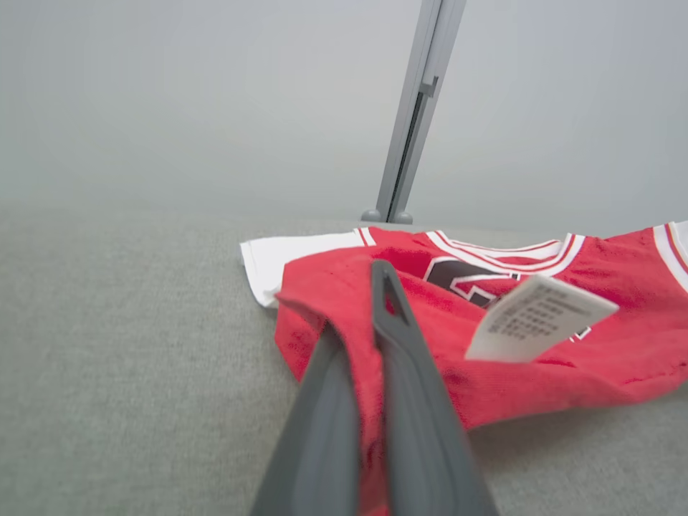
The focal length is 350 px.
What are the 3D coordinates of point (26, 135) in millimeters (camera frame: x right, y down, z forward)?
(-491, -191, 561)

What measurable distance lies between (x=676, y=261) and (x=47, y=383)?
429mm

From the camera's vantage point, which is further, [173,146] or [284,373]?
[173,146]

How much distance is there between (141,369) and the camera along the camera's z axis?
0.196 meters

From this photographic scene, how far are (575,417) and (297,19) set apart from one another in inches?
22.97

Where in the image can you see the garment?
(566,344)

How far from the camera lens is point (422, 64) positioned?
1.842ft

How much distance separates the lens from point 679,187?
29.25 inches

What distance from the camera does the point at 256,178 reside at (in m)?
0.640

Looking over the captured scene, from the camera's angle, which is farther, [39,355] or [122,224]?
[122,224]

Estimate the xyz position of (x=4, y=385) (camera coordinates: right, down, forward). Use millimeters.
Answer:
(-166, 62, 180)

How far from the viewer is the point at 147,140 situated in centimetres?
58.4

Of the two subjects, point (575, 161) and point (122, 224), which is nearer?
point (122, 224)

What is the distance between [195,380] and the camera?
195 millimetres

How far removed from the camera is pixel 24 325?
21.2 centimetres

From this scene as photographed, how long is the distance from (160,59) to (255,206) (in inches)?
10.41

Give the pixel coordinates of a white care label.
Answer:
(537,318)

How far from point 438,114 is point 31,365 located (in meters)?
0.627

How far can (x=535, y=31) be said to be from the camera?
543 mm
